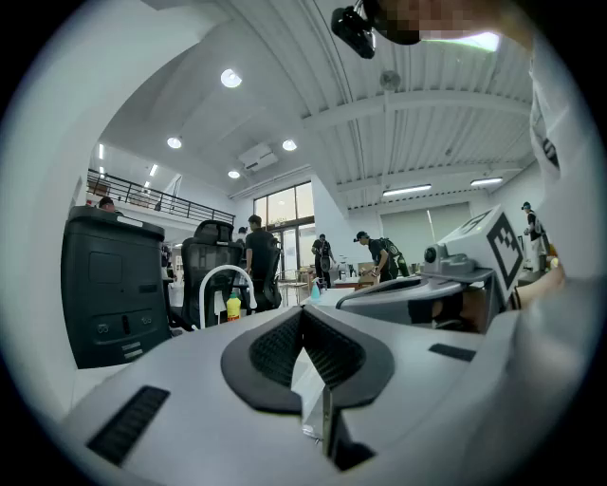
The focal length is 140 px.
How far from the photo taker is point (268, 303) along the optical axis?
4.444 ft

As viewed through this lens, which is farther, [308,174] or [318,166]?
[308,174]

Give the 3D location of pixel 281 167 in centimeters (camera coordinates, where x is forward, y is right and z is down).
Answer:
(540.1, -84.9, -295.4)

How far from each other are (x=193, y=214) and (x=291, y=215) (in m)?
3.937

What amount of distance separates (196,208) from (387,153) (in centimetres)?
619.7

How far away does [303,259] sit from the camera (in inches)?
215.42

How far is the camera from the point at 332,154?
86.29 inches

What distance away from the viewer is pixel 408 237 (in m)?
4.195

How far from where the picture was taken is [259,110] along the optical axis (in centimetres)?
295.6

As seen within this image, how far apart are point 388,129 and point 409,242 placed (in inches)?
154.90

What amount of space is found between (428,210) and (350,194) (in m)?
3.157

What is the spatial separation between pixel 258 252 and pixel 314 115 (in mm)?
1799

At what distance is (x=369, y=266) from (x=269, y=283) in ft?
12.383

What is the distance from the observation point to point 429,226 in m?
3.978

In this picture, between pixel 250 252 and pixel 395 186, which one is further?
pixel 395 186

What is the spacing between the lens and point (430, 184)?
2.568 meters

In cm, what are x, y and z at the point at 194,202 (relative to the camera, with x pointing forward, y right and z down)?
(475.2, -421.3, -147.7)

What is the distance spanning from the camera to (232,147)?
13.790 ft

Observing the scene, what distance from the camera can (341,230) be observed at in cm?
486.4

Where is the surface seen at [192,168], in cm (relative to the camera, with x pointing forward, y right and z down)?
(430.7, -419.2, -273.7)

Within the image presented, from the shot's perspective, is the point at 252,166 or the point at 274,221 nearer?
the point at 252,166

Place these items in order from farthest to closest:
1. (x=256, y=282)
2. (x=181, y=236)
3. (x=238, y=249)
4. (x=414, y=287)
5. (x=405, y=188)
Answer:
(x=181, y=236)
(x=405, y=188)
(x=256, y=282)
(x=238, y=249)
(x=414, y=287)

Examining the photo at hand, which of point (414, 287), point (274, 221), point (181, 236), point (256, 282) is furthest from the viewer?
point (274, 221)
